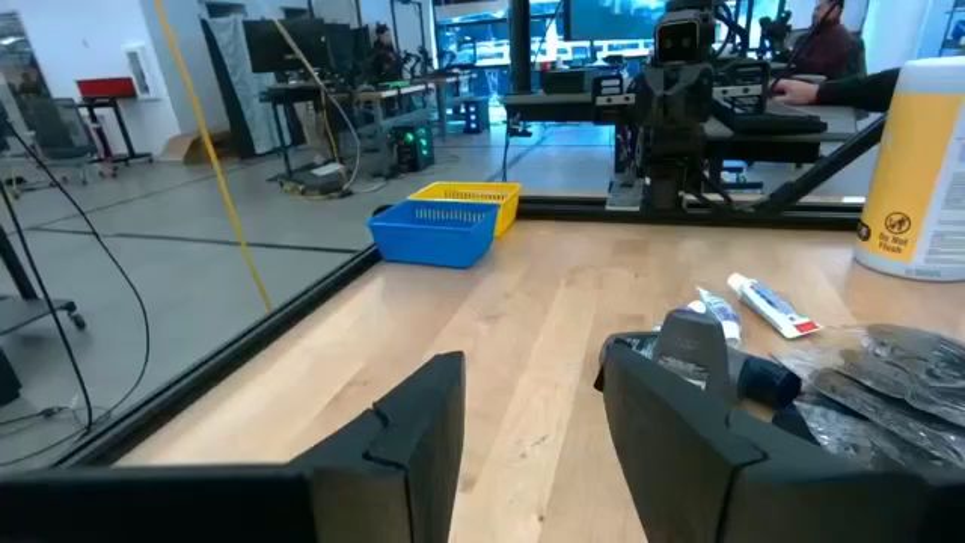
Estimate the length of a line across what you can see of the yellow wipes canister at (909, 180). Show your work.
Real size ≈ 21.4 cm
Edge pixels: (909, 62), (909, 276)
Size in the image = 276 - 62 = 214 px
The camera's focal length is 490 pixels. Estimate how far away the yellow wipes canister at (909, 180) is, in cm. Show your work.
Depth = focal length * real size / size in the image = 490 * 21.4 / 214 = 49.0 cm
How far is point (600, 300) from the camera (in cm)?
51.6
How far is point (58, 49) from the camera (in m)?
5.398
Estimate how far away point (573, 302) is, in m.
0.517
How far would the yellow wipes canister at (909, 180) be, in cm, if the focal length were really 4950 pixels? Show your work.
Depth = focal length * real size / size in the image = 4950 * 21.4 / 214 = 495.0 cm
